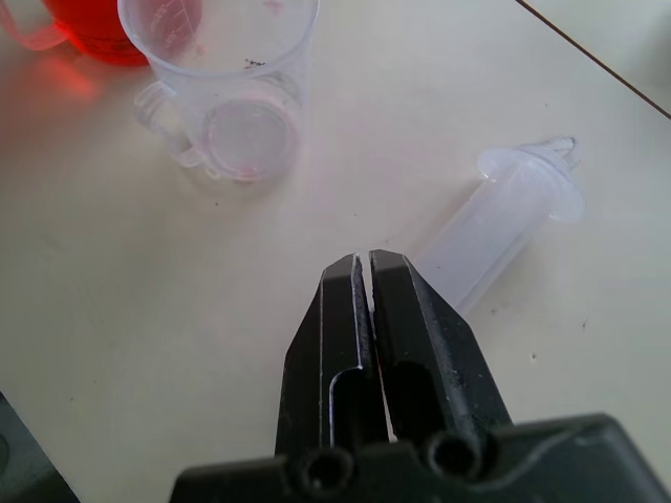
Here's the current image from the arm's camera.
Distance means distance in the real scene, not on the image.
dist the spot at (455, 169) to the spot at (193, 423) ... 19.7 centimeters
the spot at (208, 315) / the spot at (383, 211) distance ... 10.9 centimeters
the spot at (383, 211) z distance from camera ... 23.2 centimeters
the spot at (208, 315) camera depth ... 20.4 centimeters
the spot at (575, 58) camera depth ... 29.5 centimeters
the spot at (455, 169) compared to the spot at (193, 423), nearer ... the spot at (193, 423)
